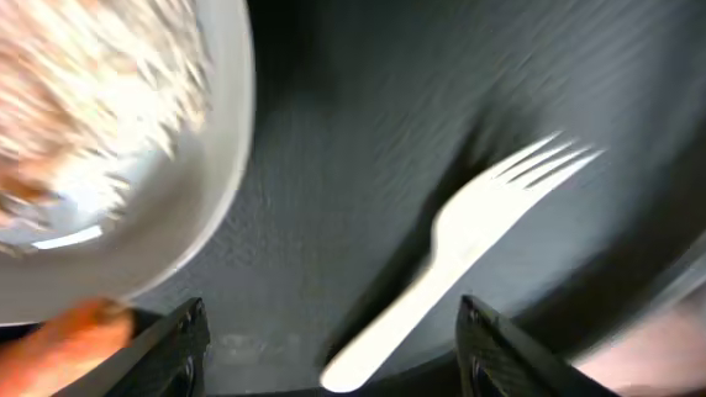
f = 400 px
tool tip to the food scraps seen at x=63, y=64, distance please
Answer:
Something like 8.9 centimeters.
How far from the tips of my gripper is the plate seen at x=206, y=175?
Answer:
Something like 5.4 centimeters.
